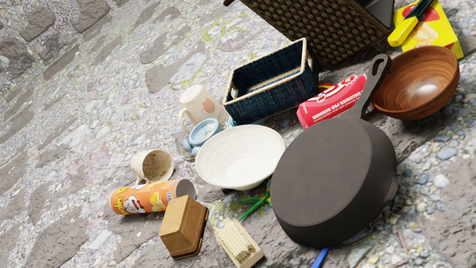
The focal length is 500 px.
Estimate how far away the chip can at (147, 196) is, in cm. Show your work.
Edge pixels: (109, 204), (195, 191)
Actual span across the view ≈ 19.0 cm
Apparent span = √((195 - 109)² + (204 - 191)²) = 87 px
Depth = focal length × actual span / apparent span = 500 × 19.0 / 87 = 109.2 cm
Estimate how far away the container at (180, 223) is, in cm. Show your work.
Edge pixels: (192, 198), (174, 259)
Actual span across the view ≈ 12.2 cm
Apparent span = √((192 - 174)² + (259 - 198)²) = 64 px
Depth = focal length × actual span / apparent span = 500 × 12.2 / 64 = 95.3 cm
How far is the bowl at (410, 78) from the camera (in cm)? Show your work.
Edge pixels: (381, 83), (458, 82)
Actual span across the view ≈ 13.0 cm
Apparent span = √((458 - 381)² + (83 - 82)²) = 77 px
Depth = focal length × actual span / apparent span = 500 × 13.0 / 77 = 84.4 cm
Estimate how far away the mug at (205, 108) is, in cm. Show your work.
Edge pixels: (177, 115), (228, 115)
Actual span across the view ≈ 12.2 cm
Apparent span = 228 - 177 = 51 px
Depth = focal length × actual span / apparent span = 500 × 12.2 / 51 = 119.6 cm
